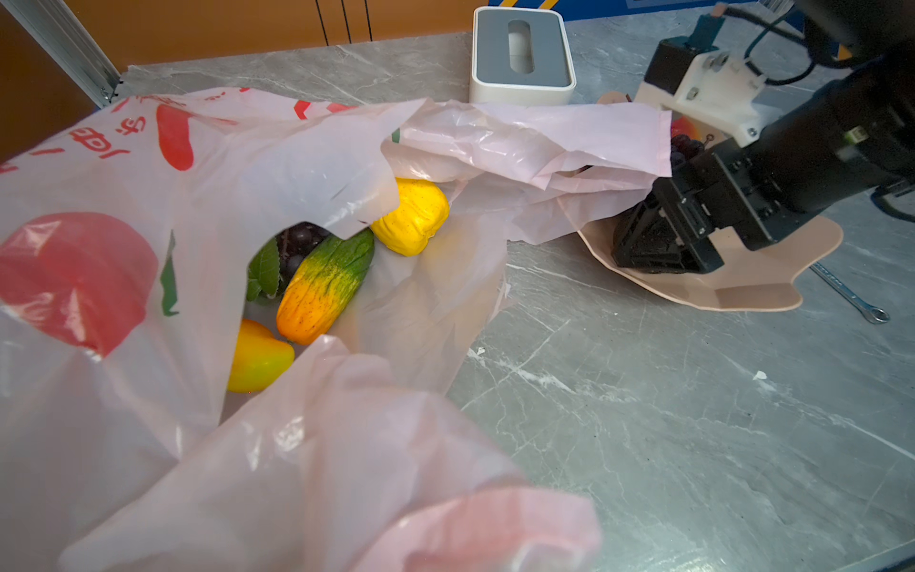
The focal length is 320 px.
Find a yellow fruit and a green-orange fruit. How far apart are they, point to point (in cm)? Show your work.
Yellow fruit: pixel (405, 229), depth: about 28.3 cm
Green-orange fruit: pixel (325, 282), depth: about 26.1 cm
Gap in the image plane: about 7.6 cm
Depth gap = 28.3 - 26.1 = 2.2 cm
Total distance = sqrt(gap in the image plane^2 + depth gap^2) = sqrt(7.6^2 + 2.2^2) = 7.9 cm
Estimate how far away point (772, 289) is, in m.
0.26
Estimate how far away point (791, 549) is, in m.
0.23
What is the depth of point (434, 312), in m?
0.30
